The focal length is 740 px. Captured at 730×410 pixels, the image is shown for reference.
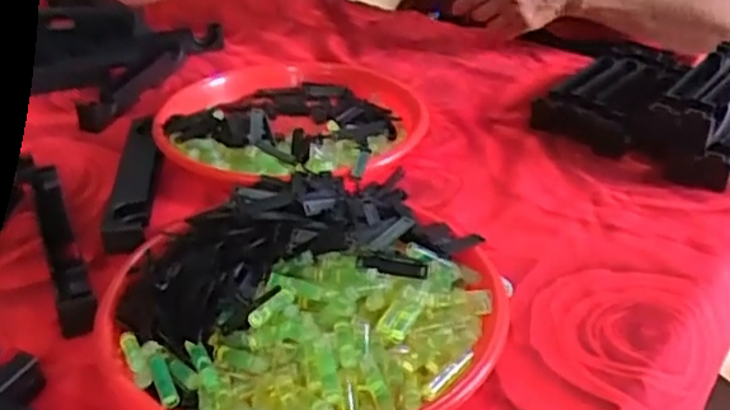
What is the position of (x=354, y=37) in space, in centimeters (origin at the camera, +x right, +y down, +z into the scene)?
(-1.4, -21.4, 95.0)

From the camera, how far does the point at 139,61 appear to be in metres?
0.83

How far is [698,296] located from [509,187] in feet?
0.60

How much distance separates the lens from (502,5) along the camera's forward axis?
2.812ft

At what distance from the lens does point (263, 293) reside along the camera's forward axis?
460 millimetres

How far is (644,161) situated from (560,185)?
0.324 feet

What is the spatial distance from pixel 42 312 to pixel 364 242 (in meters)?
0.22

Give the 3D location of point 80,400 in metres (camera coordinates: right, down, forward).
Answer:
(-0.167, 0.114, 0.435)

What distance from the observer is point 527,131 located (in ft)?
2.35

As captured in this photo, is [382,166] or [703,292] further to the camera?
[382,166]

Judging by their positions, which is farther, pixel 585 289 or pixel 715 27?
pixel 715 27

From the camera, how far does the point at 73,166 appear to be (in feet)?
2.13

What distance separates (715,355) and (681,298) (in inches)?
1.79

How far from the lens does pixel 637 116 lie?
70.8 cm

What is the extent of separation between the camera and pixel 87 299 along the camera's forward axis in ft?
1.59

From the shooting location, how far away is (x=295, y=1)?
3.400ft

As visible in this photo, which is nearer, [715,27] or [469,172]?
[469,172]

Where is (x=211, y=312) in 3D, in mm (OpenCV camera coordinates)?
(-92, 64, 444)

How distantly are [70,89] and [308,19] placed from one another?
352 millimetres

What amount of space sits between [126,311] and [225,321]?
68mm

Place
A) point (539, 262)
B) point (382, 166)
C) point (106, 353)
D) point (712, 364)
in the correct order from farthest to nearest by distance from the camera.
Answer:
point (382, 166) → point (539, 262) → point (712, 364) → point (106, 353)

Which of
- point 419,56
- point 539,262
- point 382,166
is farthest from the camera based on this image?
point 419,56

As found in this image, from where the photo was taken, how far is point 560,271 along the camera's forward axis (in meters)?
0.54
